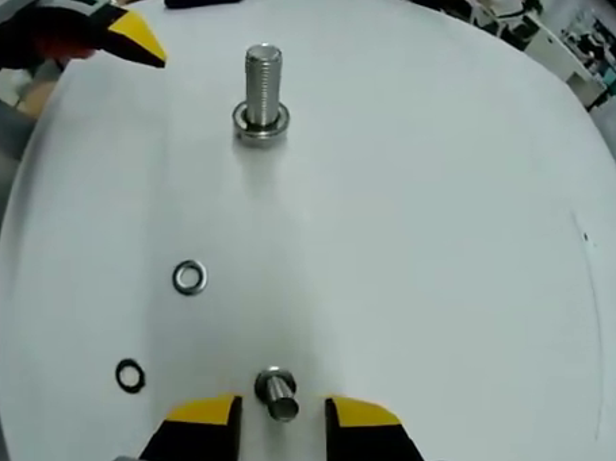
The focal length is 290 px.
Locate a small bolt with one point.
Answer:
(275, 394)

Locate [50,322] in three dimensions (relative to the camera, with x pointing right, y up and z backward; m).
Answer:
(-0.153, -0.049, -0.114)

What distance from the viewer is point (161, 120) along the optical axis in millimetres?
182

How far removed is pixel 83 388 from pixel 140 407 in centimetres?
3.8

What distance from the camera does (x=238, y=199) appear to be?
0.535ft

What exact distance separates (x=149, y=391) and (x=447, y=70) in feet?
1.341

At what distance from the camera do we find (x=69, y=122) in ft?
0.574

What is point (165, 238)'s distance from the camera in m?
0.147

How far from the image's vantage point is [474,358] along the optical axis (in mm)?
147

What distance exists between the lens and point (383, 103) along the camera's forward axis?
221mm

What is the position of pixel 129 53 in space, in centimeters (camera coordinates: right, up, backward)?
(-9.9, 11.3, -12.4)

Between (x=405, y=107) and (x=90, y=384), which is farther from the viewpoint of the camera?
(x=405, y=107)

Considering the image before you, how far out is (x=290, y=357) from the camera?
13.2 centimetres

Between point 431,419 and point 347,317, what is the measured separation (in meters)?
0.082

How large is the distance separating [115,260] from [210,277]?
5.9cm

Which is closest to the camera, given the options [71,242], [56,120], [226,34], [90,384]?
[90,384]

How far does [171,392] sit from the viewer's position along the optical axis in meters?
0.114

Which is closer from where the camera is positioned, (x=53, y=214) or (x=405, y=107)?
(x=53, y=214)
